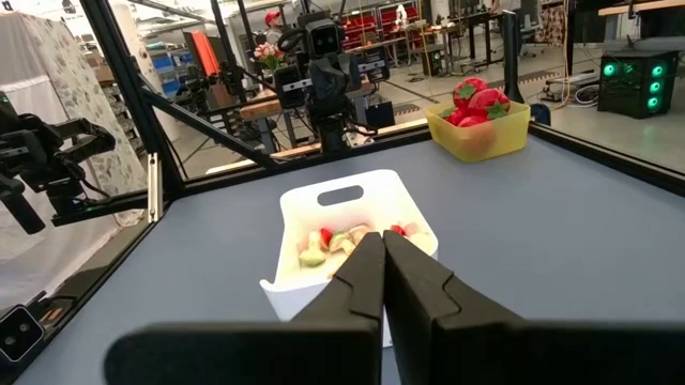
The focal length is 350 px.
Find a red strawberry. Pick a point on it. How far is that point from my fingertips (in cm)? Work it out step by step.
Where the fingertips would meet: at (376, 251), depth ≈ 10.9 cm
Red strawberry: at (472, 85), depth ≈ 64.9 cm
Ahead = object depth − fingertip depth = 64.9 − 10.9 = 54.0 cm
Right of the fingertips ≈ 23.3 cm
Down from the fingertips ≈ -22.0 cm
Total distance = √(ahead² + right² + down²) = √(54.0² + 23.3² + (-22.0)²) = 62.8 cm
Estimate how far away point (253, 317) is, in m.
0.34
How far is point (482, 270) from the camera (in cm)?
33.6
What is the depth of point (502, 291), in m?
0.30
